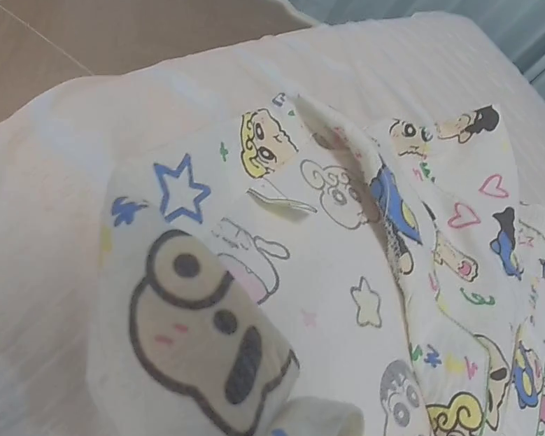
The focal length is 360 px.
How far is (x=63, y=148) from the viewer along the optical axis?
13.6 centimetres

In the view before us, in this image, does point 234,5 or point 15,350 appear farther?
point 234,5

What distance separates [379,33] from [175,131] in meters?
0.387

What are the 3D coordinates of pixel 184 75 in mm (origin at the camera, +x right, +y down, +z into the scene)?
(-49, -85, 206)

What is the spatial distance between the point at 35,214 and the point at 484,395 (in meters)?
0.214

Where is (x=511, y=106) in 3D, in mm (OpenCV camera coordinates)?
(435, -216, 620)

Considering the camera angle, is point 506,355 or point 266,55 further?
point 266,55

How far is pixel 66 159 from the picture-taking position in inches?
5.20

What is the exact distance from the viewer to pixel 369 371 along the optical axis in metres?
0.138

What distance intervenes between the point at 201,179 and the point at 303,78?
15.3cm

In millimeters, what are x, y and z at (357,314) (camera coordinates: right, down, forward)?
(37, 40, 150)

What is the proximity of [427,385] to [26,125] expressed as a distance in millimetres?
212

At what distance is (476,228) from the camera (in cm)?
23.8

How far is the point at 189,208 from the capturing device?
138mm

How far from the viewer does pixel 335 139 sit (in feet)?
0.686

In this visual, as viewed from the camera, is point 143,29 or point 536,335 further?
point 143,29

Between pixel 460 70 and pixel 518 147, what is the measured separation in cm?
15.0

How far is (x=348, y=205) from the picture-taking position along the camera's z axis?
0.191 meters

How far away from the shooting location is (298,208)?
17.2 centimetres

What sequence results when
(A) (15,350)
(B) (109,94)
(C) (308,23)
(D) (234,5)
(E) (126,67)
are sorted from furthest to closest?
1. (C) (308,23)
2. (D) (234,5)
3. (E) (126,67)
4. (B) (109,94)
5. (A) (15,350)

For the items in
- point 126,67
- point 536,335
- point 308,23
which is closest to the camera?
point 536,335

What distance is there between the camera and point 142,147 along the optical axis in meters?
0.152

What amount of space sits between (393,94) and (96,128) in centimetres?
26.8
